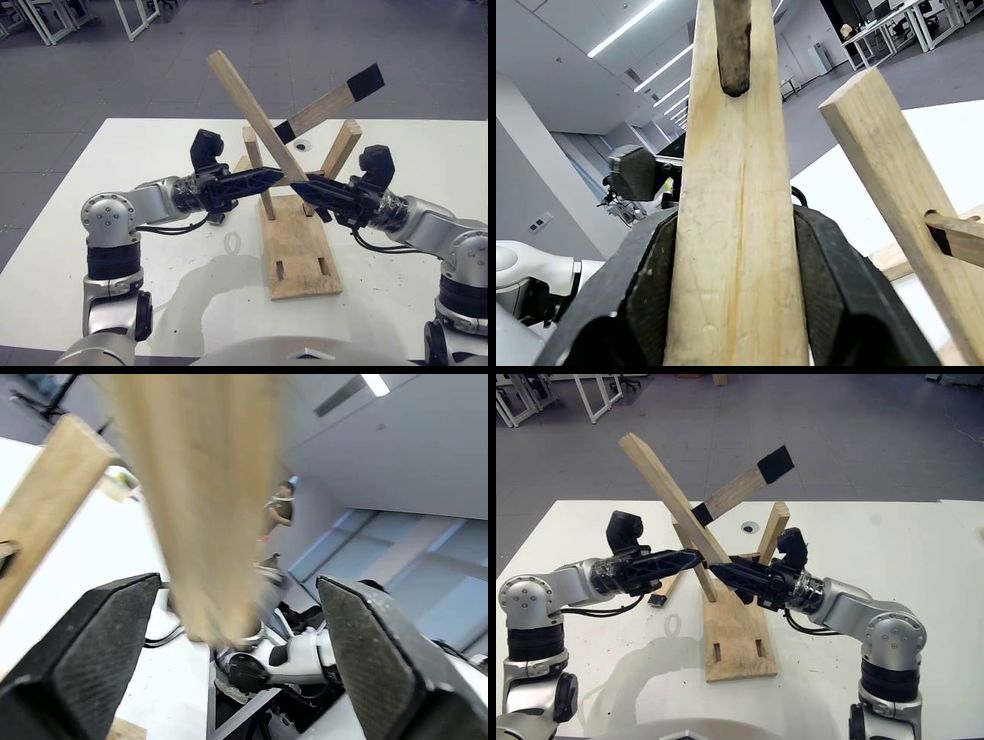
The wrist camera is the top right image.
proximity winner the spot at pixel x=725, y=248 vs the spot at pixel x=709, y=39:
The spot at pixel x=725, y=248
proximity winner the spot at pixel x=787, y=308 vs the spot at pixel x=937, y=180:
The spot at pixel x=787, y=308
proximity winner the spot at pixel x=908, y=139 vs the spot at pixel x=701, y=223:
The spot at pixel x=701, y=223
